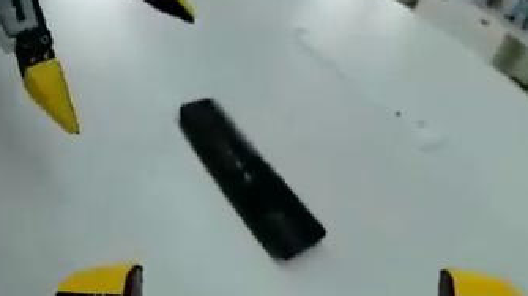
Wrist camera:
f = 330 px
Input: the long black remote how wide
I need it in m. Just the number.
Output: 0.038
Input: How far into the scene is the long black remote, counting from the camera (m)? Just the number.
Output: 0.207
